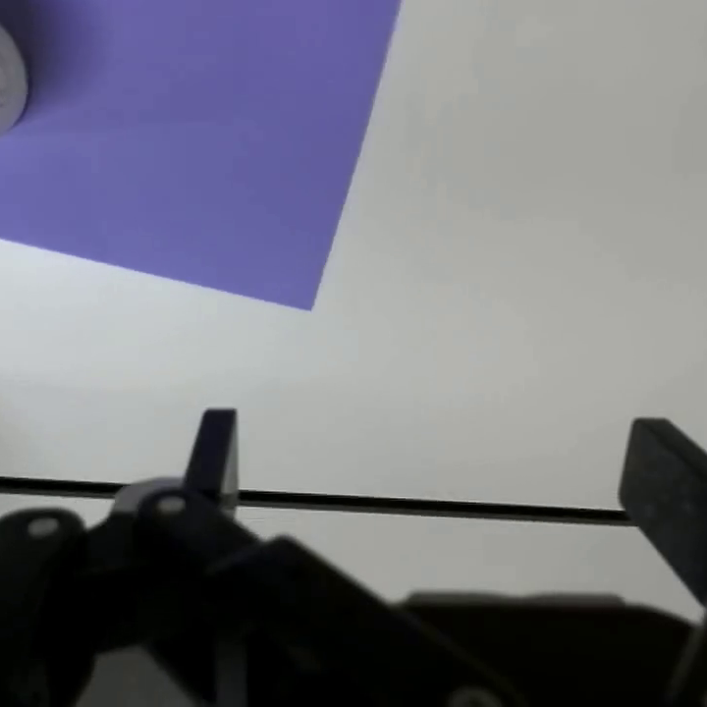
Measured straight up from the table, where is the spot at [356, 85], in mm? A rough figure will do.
Roughly 0 millimeters.
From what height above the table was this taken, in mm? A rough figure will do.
Roughly 497 millimeters.
